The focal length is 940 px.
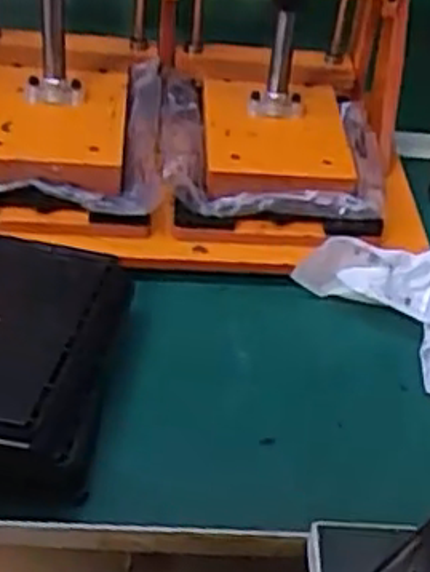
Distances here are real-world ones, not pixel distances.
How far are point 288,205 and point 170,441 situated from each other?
0.645ft

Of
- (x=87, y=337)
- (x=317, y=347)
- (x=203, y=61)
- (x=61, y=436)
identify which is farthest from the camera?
(x=203, y=61)

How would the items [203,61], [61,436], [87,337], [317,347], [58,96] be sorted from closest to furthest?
1. [61,436]
2. [87,337]
3. [317,347]
4. [58,96]
5. [203,61]

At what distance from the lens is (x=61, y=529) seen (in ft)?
1.58

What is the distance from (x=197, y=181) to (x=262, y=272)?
7.6 centimetres

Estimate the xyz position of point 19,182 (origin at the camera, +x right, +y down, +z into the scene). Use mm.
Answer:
(-128, -67, 625)

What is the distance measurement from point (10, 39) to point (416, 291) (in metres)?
0.38

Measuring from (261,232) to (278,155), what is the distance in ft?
0.20

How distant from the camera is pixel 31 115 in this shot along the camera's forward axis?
67.9cm

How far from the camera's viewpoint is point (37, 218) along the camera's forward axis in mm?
636

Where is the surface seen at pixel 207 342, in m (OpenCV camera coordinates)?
(-0.005, 0.036, 0.598)

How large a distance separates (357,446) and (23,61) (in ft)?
1.35

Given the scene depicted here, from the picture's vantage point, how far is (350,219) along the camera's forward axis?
2.116 feet

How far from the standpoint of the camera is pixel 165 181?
2.062 feet

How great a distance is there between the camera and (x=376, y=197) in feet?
2.08

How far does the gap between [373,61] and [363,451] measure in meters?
0.36

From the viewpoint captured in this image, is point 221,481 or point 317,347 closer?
point 221,481

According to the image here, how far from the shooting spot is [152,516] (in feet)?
1.59

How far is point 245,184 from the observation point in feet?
2.13

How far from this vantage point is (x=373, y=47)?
0.75 metres

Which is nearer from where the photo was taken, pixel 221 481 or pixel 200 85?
pixel 221 481

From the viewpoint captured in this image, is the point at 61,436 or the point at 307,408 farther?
the point at 307,408

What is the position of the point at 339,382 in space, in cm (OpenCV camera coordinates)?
(7.8, 6.0, 58.0)
